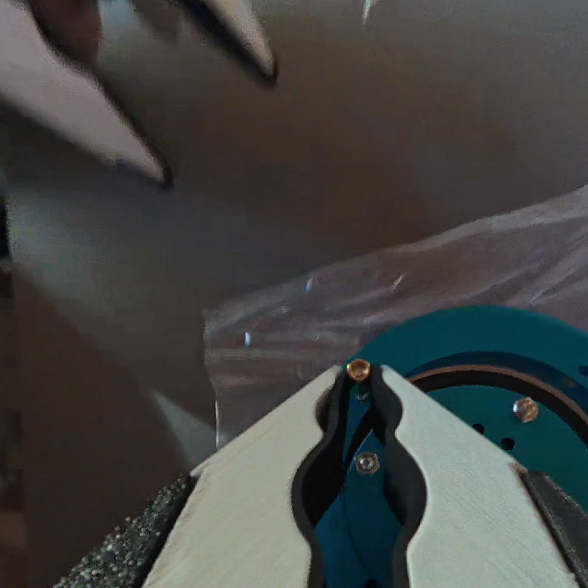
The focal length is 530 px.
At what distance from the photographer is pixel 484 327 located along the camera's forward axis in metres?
0.158

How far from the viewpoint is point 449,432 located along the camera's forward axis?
3.87 inches

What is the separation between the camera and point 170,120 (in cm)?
28.3

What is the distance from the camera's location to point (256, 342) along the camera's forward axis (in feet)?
0.723

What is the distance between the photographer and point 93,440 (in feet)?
0.732

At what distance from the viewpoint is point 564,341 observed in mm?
151

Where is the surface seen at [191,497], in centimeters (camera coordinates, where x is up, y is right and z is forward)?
(-3.5, -1.7, 8.7)

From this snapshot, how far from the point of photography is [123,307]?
247 millimetres

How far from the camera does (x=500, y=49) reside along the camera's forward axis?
9.68 inches

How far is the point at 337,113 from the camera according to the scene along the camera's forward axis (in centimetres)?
25.7
